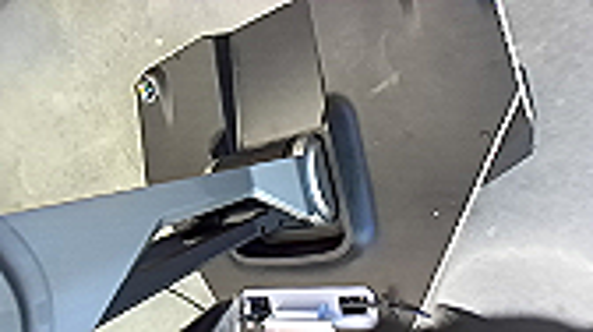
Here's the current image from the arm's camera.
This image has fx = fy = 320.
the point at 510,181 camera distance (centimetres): 61.5
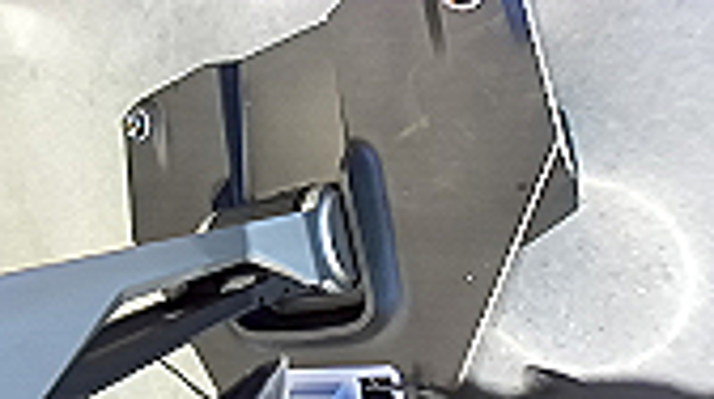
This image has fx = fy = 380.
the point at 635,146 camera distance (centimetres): 60.1
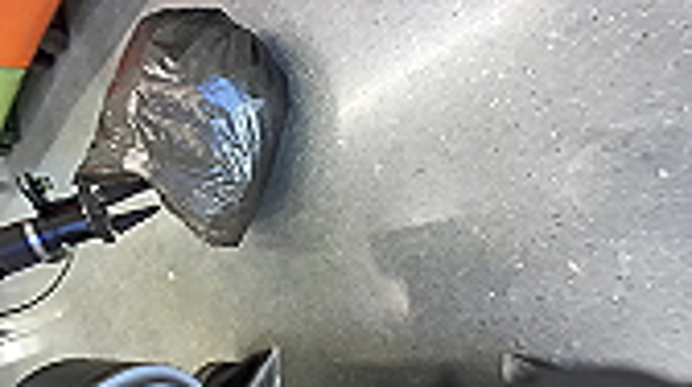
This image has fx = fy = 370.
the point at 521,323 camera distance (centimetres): 44.1
